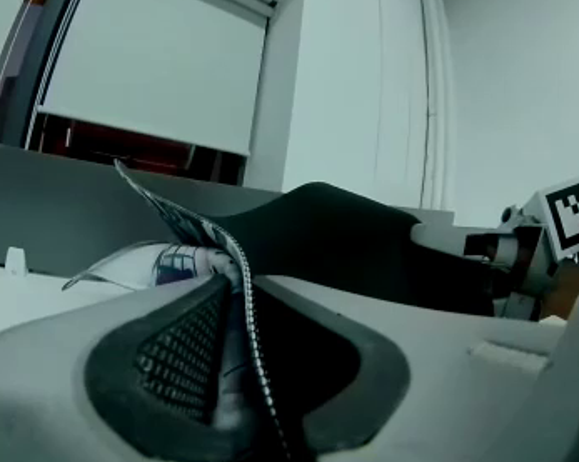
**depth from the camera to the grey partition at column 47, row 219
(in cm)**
About 34.3 cm.

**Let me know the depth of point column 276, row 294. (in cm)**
About 10.4 cm.

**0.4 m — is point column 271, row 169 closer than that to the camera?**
Nope.

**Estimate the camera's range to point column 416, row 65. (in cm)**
About 124.3 cm.

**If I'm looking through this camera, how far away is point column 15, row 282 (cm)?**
About 31.4 cm.

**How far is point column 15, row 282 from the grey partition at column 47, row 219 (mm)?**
About 140 mm.

